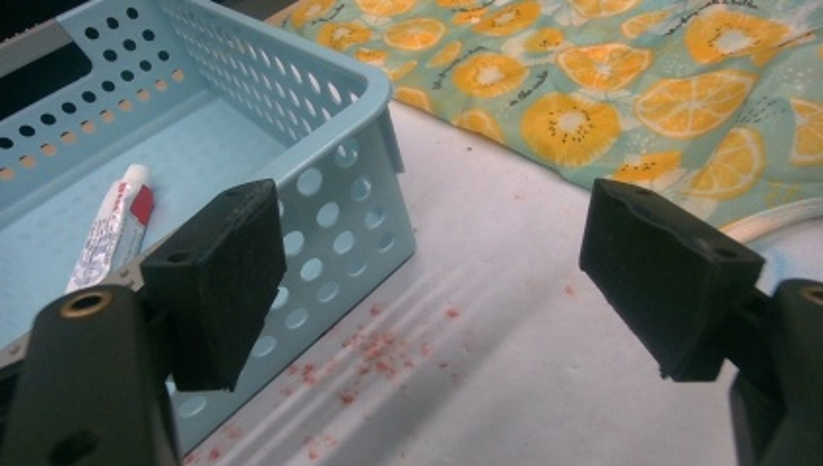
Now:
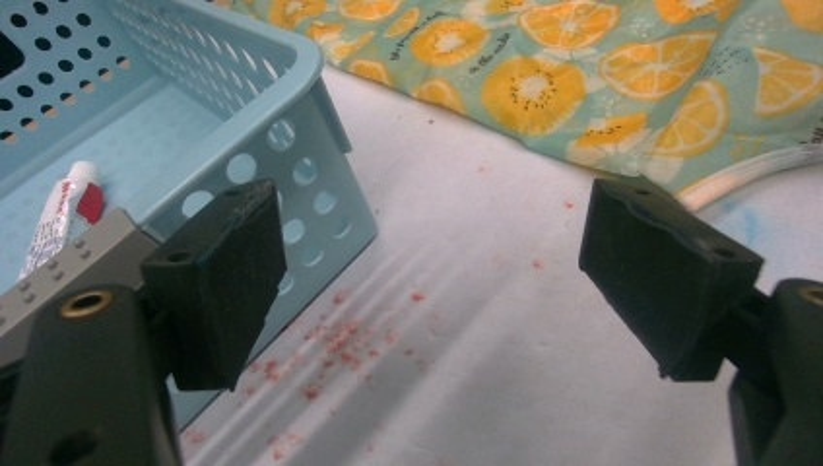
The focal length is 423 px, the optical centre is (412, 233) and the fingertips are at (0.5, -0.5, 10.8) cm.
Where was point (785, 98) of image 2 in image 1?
[819, 149]
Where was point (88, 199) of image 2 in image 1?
[140, 199]
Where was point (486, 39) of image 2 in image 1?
[525, 75]
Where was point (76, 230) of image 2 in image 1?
[128, 228]
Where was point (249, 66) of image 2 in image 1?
[312, 88]
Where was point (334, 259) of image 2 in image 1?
[376, 271]
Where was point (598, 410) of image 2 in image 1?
[627, 433]
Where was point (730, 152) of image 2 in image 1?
[764, 197]
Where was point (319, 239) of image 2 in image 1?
[365, 252]
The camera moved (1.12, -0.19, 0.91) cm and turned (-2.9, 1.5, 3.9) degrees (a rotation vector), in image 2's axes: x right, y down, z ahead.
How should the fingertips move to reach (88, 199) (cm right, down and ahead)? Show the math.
Match in image 1: (140, 199)
Lens distortion: small
Corrected for the turn = (140, 199) rotated by (2.9, -1.5, -3.9) degrees = (120, 196)
Disparity in x = 120 - 88 = 32 px
Pixels from centre = 120 - 412 = -292 px
Depth = (focal length * move right - pixels from centre * move ahead) / disparity = (423 * 1.12 - (-292) * 0.91) / 32 = (473.76 - (-265.72)) / 32 = 739.48 / 32 = 23.1 cm
Right of the camera: about -17.9 cm
Down from the camera: about -1.9 cm
Offset = (right, down, depth) - fingertips = (-17.9, -1.9, 23.1) - (0.5, -0.5, 10.8) = (-18.4, -1.4, 12.3) cm
Would the fingertips close on that exact spot? no
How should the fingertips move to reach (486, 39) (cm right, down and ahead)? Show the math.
Match in image 1: (525, 75)
Lens distortion: small
Corrected for the turn = (525, 75) rotated by (2.9, -1.5, -3.9) degrees = (504, 44)
Disparity in x = 504 - 486 = 18 px
Pixels from centre = 504 - 412 = 92 px
Depth = (focal length * move right - pixels from centre * move ahead) / disparity = (423 * 1.12 - 92 * 0.91) / 18 = (473.76 - 83.72) / 18 = 390.04 / 18 = 21.7 cm
Right of the camera = (x - centre x) * depth / focal length = (486 - 412) * 21.7 / 423 = 3.8 cm
Down from the camera = (y - centre y) * depth / focal length = (39 - 233) * 21.7 / 423 = -10.0 cm
Offset = (right, down, depth) - fingertips = (3.8, -10.0, 21.7) - (0.5, -0.5, 10.8) = (3.3, -9.5, 10.9) cm
Would the fingertips close on that exact spot? no
